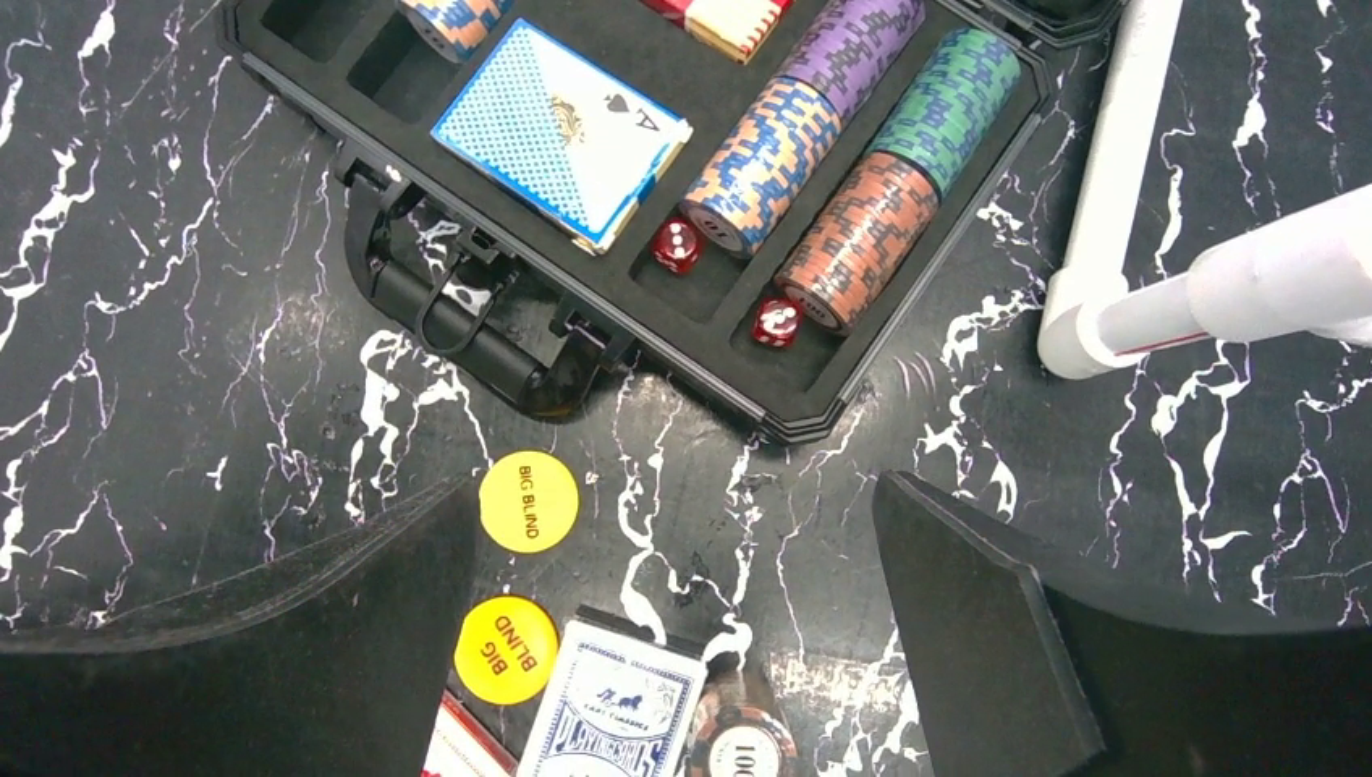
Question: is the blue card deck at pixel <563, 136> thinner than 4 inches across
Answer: Yes

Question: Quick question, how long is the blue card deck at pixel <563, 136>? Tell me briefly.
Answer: At its longest, the blue card deck at pixel <563, 136> measures roughly 3.7 inches.

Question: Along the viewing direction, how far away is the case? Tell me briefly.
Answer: Measured from the camera, the case is 13.1 inches away.

